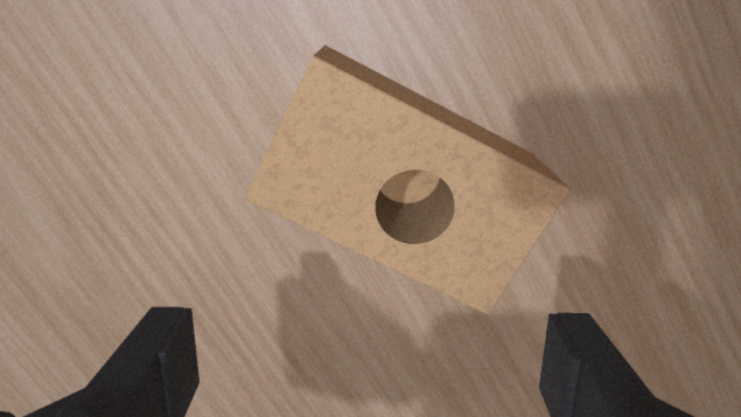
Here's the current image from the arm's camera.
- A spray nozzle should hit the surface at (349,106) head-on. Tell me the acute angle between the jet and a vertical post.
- Approximately 0 degrees
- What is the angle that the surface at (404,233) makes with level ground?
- Approximately 90 degrees
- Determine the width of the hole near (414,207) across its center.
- Approximately 2.3cm
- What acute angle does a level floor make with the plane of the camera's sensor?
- Approximately 21 degrees
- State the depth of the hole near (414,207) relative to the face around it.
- Approximately 3.4cm
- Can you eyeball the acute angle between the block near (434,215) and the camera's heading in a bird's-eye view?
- Approximately 63 degrees
